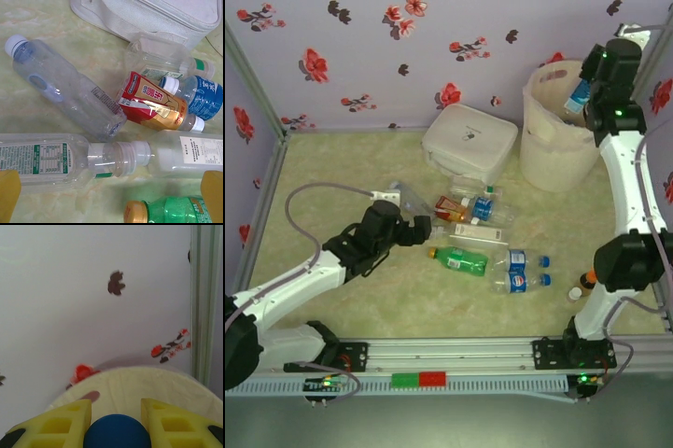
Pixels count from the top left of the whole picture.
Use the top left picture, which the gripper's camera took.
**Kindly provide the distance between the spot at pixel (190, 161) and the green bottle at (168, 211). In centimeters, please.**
6.1 cm

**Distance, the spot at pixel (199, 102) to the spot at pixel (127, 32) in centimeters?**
16.0 cm

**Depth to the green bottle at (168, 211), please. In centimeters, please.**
19.5 cm

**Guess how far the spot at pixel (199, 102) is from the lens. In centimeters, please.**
26.7 cm

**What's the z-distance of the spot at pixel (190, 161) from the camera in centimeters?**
21.4 cm

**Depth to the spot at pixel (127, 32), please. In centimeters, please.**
30.2 cm

